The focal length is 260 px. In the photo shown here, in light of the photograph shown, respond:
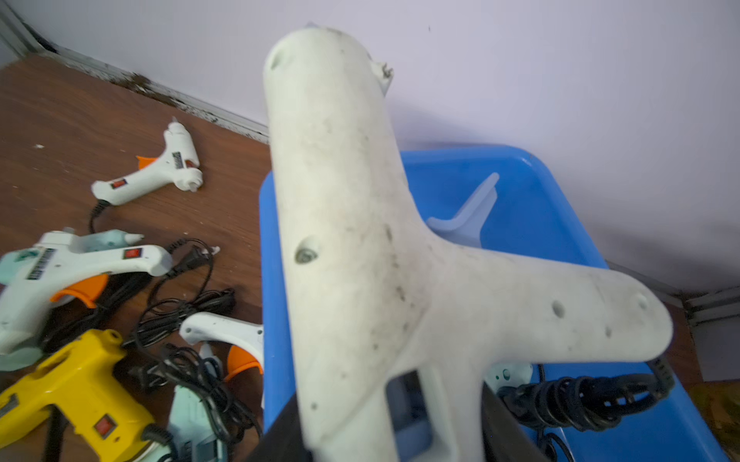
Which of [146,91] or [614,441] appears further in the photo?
[146,91]

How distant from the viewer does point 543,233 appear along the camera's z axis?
11.79 inches

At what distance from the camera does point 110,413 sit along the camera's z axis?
0.215 meters

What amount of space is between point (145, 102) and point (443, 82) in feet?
1.695

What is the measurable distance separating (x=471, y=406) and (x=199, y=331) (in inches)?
11.37

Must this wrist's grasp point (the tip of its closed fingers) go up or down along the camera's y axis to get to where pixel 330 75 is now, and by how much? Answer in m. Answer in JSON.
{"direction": "up", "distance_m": 0.098}

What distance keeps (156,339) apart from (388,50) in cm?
37.1

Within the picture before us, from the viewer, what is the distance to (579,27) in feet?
0.686

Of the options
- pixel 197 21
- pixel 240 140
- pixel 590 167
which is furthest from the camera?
pixel 240 140

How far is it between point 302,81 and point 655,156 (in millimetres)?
349

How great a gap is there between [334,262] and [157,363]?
298 millimetres

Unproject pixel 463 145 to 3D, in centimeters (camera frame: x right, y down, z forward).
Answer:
(10.0, -9.8, 31.4)

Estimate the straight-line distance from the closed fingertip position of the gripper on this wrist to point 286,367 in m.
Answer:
0.106

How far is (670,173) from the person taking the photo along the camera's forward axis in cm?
26.6

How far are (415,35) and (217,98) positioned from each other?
33.8 cm

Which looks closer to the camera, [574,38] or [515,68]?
[574,38]

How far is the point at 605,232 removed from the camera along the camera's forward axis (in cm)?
34.5

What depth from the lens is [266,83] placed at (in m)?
0.091

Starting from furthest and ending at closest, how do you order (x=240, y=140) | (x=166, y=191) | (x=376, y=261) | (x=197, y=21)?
(x=240, y=140) → (x=166, y=191) → (x=197, y=21) → (x=376, y=261)

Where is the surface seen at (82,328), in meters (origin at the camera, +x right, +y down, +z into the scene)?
(-0.295, 0.089, 0.255)

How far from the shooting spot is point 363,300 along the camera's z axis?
0.195 feet

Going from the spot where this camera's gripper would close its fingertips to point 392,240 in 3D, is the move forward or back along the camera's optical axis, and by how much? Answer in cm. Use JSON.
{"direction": "back", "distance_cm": 2.8}

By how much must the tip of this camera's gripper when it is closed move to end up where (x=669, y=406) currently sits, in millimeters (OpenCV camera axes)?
(227, 79, 109)

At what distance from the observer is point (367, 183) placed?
7.2cm

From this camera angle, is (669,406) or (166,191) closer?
(669,406)

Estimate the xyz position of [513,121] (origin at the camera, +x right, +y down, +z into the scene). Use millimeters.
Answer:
(142, -111, 278)

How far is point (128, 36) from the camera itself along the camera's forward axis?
0.381 metres
